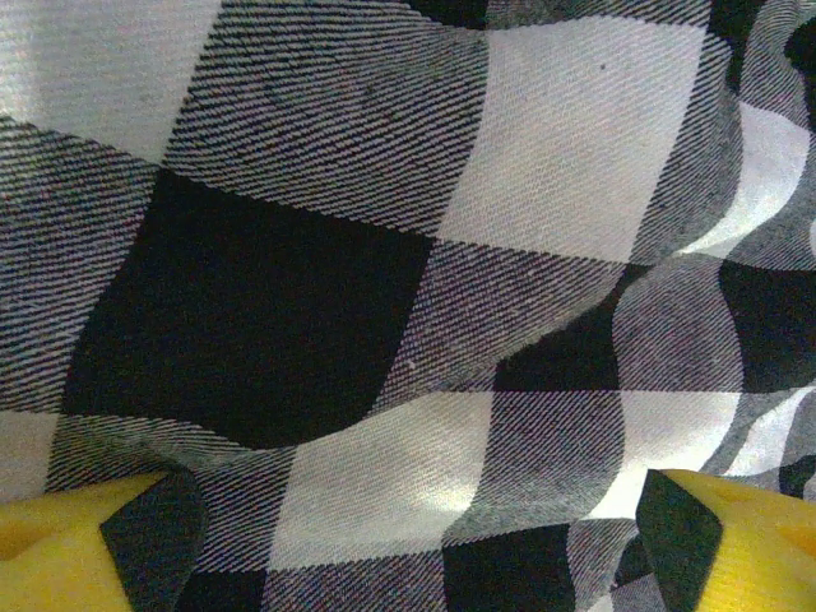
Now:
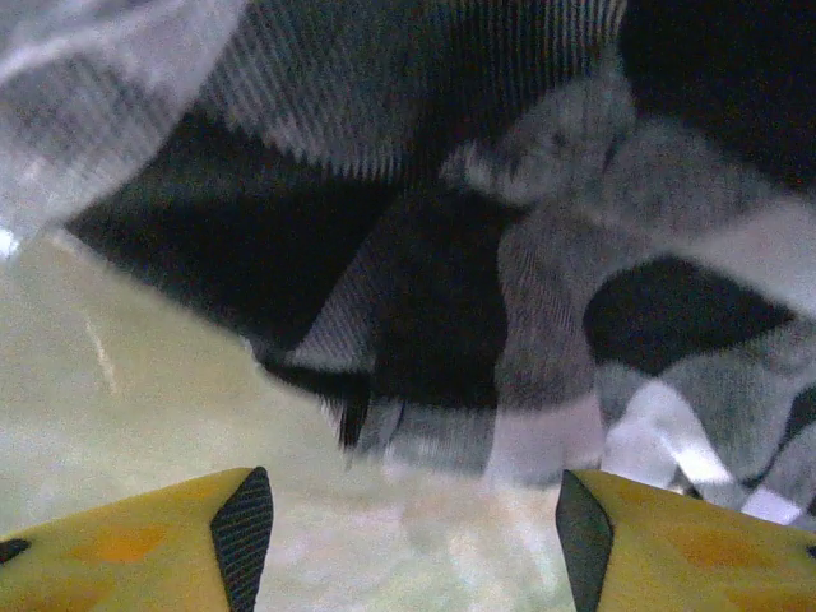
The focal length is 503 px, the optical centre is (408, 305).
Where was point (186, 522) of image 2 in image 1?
on the gripper
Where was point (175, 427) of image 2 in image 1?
out of view
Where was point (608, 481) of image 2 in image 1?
on the gripper
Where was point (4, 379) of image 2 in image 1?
out of view
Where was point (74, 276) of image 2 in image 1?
out of view
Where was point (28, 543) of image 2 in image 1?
on the gripper
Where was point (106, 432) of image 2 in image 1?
out of view
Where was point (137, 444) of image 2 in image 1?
out of view
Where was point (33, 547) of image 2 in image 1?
on the gripper
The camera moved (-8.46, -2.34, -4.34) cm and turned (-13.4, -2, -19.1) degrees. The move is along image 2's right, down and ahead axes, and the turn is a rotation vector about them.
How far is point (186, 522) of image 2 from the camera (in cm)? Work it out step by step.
In image 1: it moves with the camera, so can't triangulate
Estimated depth: about 6.8 cm
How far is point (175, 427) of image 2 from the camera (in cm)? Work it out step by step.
In image 1: out of view, so can't triangulate
Estimated depth: about 10.1 cm
